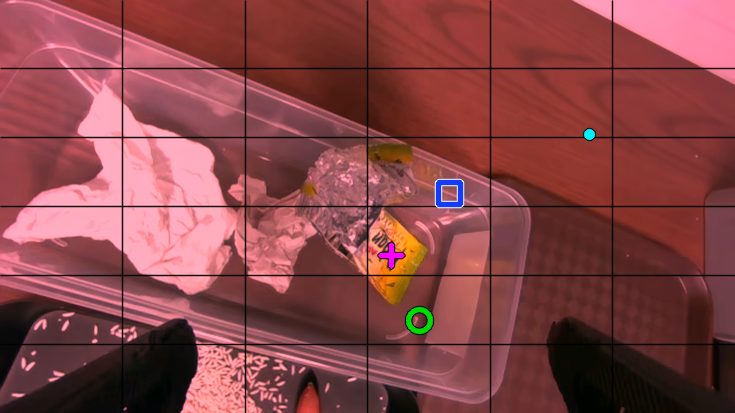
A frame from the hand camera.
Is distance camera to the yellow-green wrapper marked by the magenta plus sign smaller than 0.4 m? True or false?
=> True
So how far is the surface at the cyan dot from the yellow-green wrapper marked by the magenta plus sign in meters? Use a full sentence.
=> Taking depth into account, the surface at the cyan dot and the yellow-green wrapper marked by the magenta plus sign are 0.27 m apart.
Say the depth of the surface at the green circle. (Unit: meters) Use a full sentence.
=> The surface at the green circle sits 0.31 m from the camera.
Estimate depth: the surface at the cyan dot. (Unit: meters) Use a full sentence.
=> In this image, the depth of the surface at the cyan dot is roughly 0.40 m.
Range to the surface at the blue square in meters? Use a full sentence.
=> The distance between the lens and the surface at the blue square is 0.26 m.
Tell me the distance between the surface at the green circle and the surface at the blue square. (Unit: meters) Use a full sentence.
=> The real-world distance between the surface at the green circle and the surface at the blue square is approximately 0.11 m.
